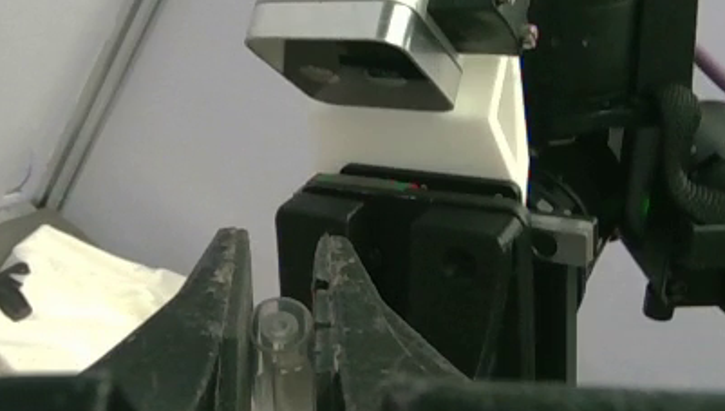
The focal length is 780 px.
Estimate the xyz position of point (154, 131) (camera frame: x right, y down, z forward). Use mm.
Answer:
(-238, -84, 872)

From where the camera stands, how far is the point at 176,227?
0.89m

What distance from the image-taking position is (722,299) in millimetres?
268

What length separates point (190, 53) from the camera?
836mm

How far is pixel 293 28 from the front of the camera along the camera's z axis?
169 mm

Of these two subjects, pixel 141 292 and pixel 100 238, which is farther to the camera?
pixel 100 238

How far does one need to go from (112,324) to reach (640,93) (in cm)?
61.4

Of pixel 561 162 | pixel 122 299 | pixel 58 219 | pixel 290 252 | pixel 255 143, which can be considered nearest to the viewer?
pixel 290 252

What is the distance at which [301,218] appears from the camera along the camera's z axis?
0.20 m

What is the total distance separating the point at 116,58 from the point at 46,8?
141 mm

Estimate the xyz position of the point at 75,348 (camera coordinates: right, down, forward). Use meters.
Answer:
(-0.262, 0.130, 0.697)

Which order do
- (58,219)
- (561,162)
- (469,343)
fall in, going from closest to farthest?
(469,343) < (561,162) < (58,219)

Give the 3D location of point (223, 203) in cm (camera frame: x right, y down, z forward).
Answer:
(-15.7, -0.2, 86.4)

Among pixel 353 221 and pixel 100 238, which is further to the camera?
pixel 100 238

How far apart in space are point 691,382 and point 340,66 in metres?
0.68

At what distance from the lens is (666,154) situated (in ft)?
0.85

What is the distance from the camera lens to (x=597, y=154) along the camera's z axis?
0.27m

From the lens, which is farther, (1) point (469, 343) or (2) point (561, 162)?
(2) point (561, 162)

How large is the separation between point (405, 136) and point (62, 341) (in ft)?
1.93

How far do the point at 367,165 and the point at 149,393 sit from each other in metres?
0.14

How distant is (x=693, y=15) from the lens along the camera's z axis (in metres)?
0.25

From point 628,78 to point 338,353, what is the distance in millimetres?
188

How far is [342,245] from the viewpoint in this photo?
13.8 cm
